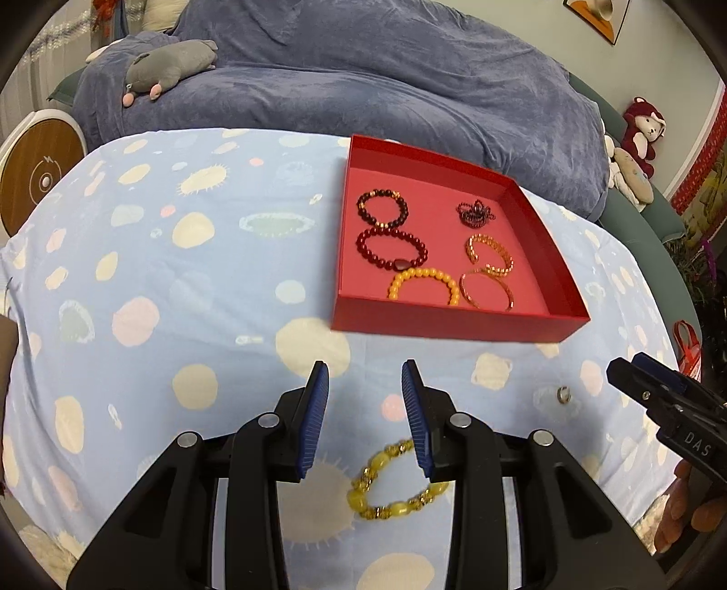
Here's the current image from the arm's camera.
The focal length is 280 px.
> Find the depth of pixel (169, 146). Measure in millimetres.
About 314 mm from the camera.
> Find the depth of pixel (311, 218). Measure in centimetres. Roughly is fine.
Roughly 27 cm from the viewpoint.
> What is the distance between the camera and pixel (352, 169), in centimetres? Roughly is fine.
About 33 cm from the camera.
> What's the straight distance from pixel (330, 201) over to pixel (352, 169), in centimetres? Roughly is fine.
That's roughly 8 cm.
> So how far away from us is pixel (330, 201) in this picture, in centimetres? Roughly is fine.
Around 29 cm.
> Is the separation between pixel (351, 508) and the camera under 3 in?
no
